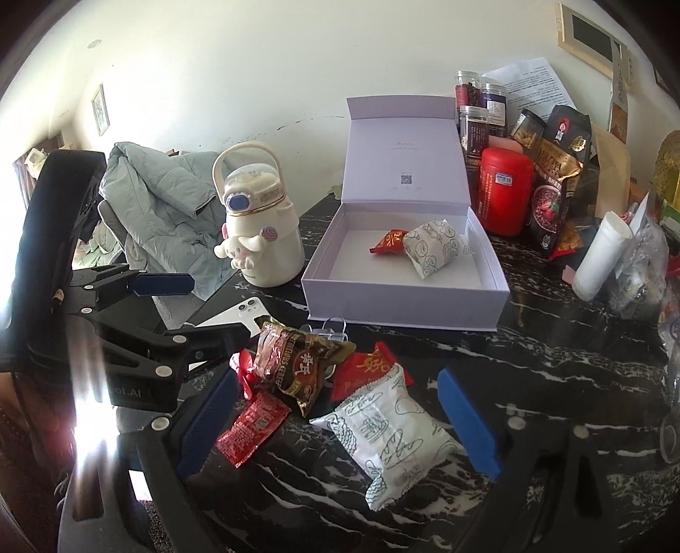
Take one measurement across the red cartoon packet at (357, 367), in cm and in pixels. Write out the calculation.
Actual size ≈ 2.8 cm
Edges: (350, 355), (366, 383)
Size in the image = sqrt((366 - 350)^2 + (383 - 355)^2) = 32 px
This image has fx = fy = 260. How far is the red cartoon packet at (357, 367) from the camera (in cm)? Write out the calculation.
Distance from the camera = focal length * actual size / size in the image = 260 * 2.8 / 32 = 22.8 cm
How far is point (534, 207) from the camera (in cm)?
35.8
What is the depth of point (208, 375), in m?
0.266
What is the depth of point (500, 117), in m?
0.363
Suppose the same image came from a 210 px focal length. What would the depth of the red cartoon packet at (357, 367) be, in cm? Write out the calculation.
Distance from the camera = focal length * actual size / size in the image = 210 * 2.8 / 32 = 18.4 cm
